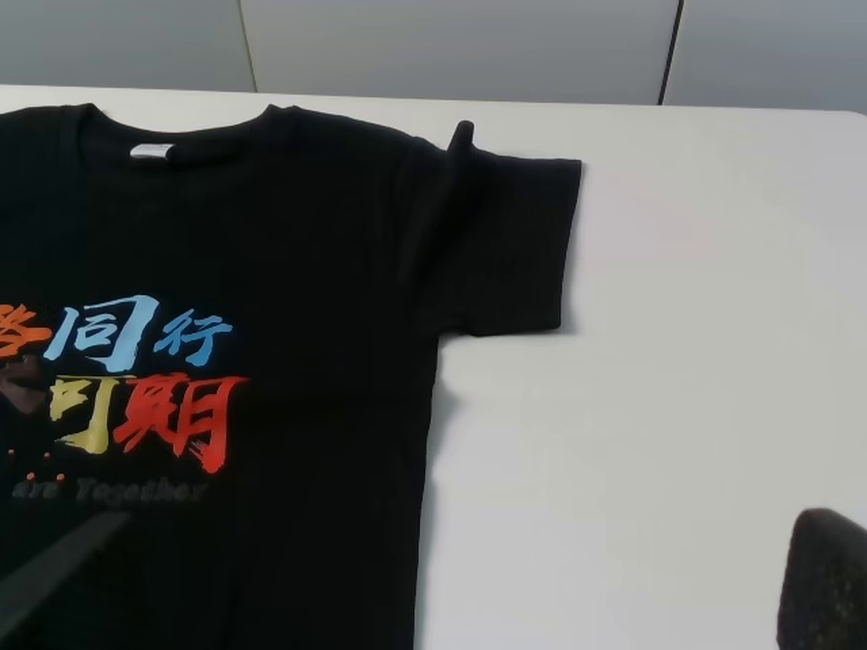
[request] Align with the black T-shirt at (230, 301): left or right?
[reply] left
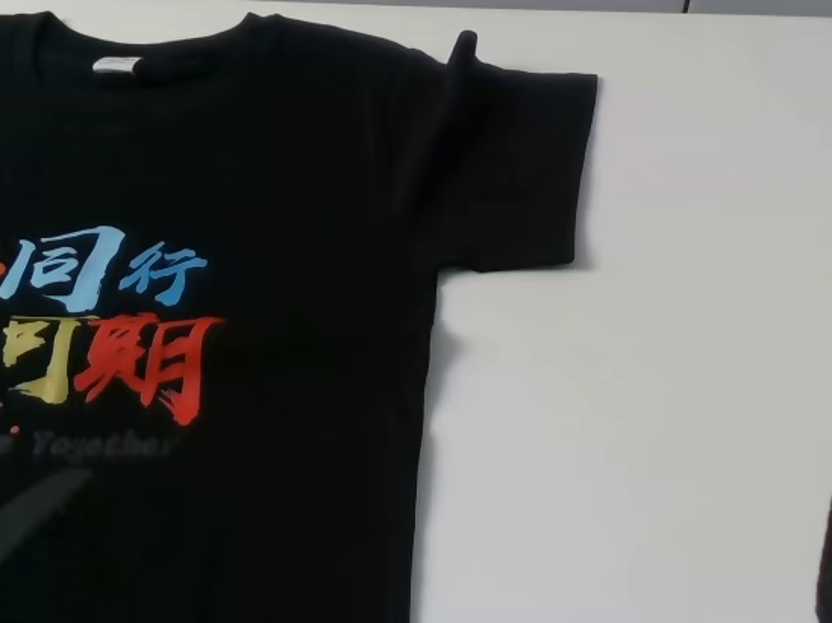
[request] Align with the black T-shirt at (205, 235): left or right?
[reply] left
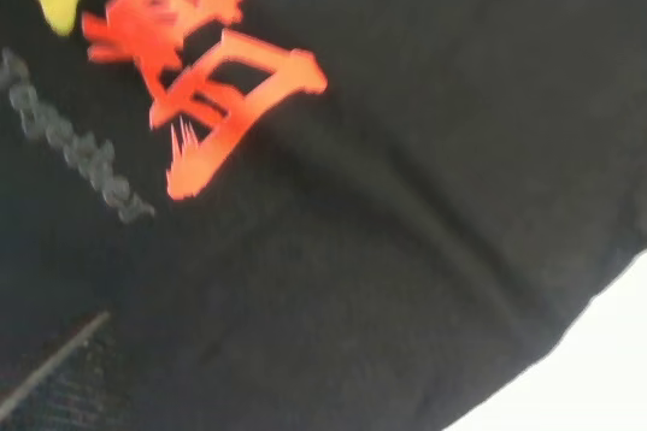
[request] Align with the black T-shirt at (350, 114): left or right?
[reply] left
